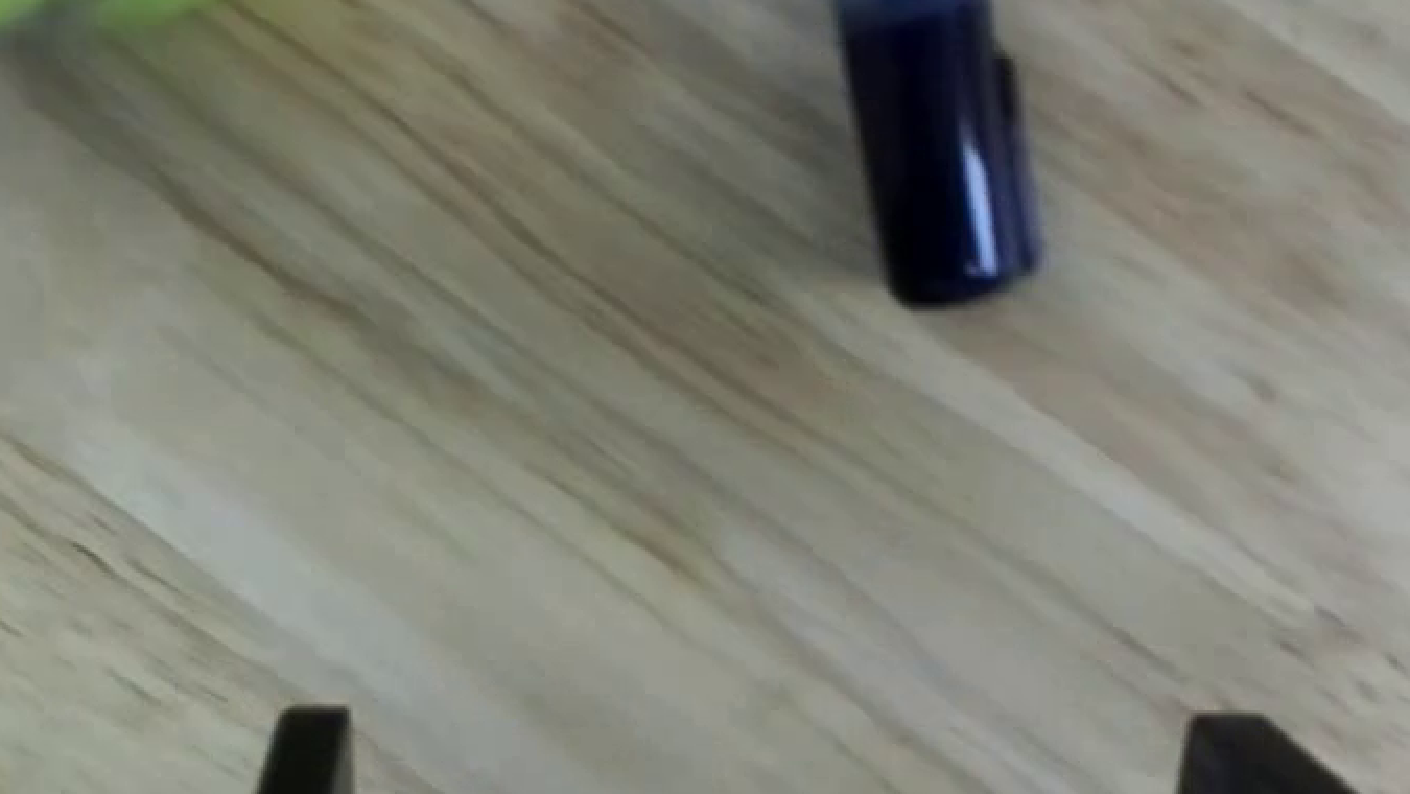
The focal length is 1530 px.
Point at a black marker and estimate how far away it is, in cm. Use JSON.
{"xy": [938, 109], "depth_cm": 18.2}
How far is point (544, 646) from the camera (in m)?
0.244
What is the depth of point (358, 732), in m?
0.261
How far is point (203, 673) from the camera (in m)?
0.267
